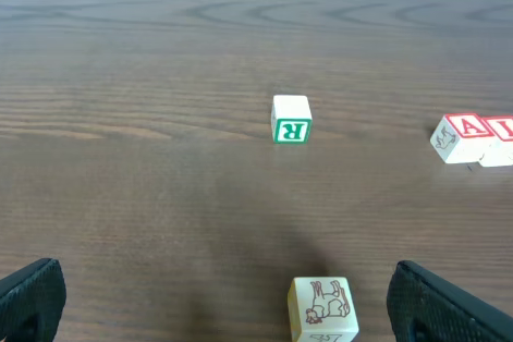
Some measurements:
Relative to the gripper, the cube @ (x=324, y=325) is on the right.
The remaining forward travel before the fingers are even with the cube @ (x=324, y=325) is 5.3 centimeters.
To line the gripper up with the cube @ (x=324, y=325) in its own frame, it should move 5.2 centimeters right and 8.7 centimeters down.
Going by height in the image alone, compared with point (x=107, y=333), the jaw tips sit higher.
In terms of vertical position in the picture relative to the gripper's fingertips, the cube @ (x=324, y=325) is further down.
